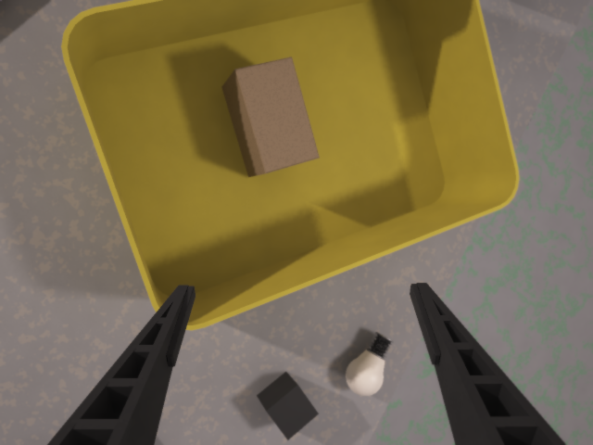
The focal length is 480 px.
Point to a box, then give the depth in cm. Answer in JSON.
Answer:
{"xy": [270, 117], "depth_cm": 31.1}

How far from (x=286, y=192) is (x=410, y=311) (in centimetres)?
15.3

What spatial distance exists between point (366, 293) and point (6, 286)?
0.26 m

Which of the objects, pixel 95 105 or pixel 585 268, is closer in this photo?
pixel 95 105

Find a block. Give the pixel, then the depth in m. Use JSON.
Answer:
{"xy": [287, 405], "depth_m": 0.350}

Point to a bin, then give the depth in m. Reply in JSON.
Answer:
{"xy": [368, 117], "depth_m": 0.390}

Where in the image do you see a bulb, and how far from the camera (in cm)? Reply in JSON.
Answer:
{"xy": [369, 368], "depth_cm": 37.4}

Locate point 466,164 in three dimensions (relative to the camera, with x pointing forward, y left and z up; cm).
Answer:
(38.4, -13.7, 4.7)

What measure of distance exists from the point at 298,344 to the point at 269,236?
0.298 ft

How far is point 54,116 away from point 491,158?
12.24 inches

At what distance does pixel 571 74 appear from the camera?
1.33 meters

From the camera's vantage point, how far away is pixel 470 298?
4.116 feet

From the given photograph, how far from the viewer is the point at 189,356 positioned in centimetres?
35.5

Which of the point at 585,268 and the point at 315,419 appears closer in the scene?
the point at 315,419

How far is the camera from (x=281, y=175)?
368mm

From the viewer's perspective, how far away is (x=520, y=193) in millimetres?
1293

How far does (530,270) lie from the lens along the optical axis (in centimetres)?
131.5

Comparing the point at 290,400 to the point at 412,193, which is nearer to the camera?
the point at 290,400

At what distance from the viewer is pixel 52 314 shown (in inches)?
12.76

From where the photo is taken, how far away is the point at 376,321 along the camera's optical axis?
404 mm

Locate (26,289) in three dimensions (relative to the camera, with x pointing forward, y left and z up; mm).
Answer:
(318, 180, -45)
